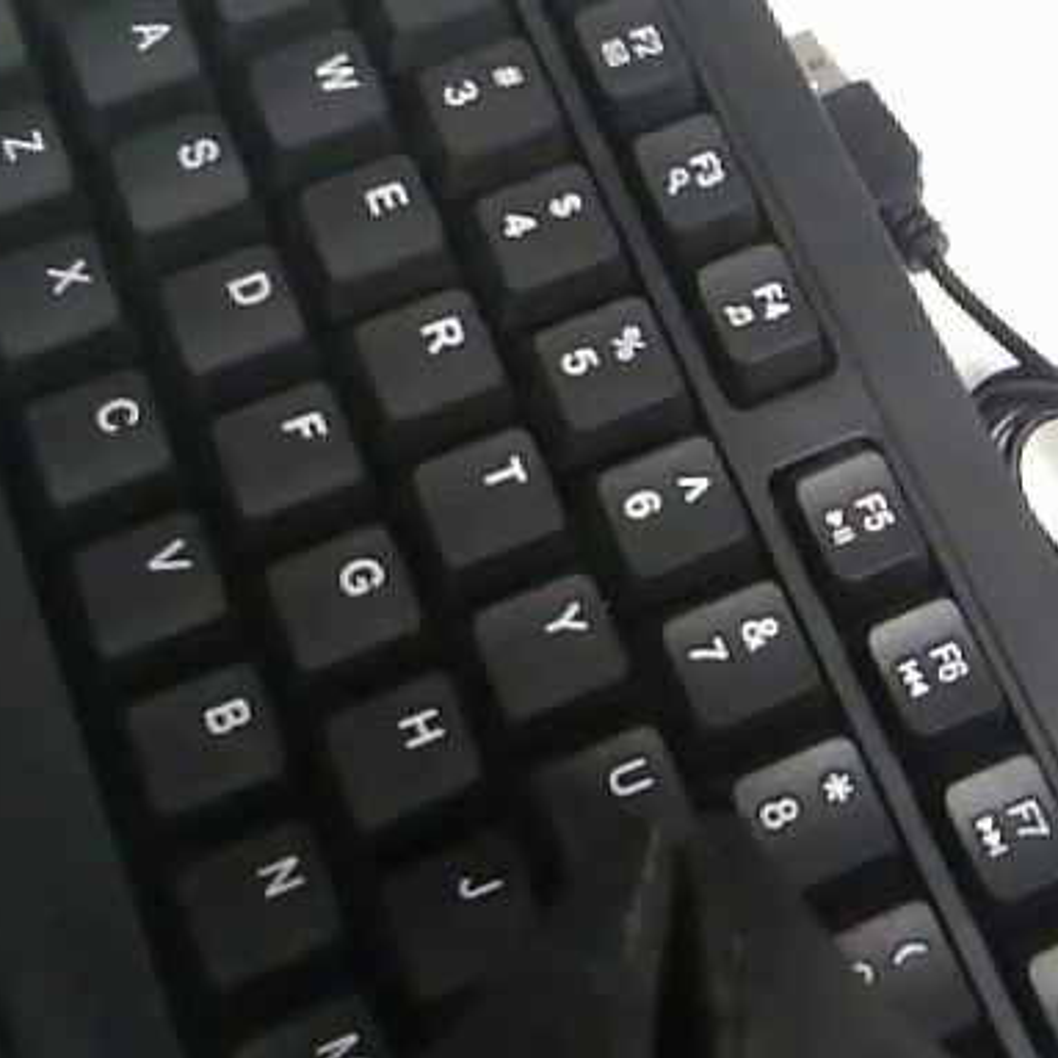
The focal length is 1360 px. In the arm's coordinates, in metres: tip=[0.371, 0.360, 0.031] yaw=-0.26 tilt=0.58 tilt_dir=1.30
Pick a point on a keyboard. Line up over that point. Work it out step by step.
Keyboard: pixel (371, 440)
Where the gripper would land: (670, 978)
Offset right in the picture ≈ -0.035 m
Offset up in the picture ≈ 0.059 m
Picture right, in the arm's axes = (cos(yaw), sin(yaw)) = (cos(-0.26), sin(-0.26)) = (0.966, -0.257)
Picture up, in the arm's axes = (-sin(yaw), cos(yaw)) = (0.257, 0.966)
Move = offset right × picture right + offset up × picture up = -0.035 × (0.966, -0.257) + 0.059 × (0.257, 0.966) = (-0.019, 0.066) m
New position = tip + move = (0.371, 0.360) + (-0.019, 0.066) = (0.352, 0.426) m
Distance to move = √((-0.019)² + 0.066²) = 0.069 m
Lined up before the move (within 0.02 m)? 0.069 ≥ 0.02, so no
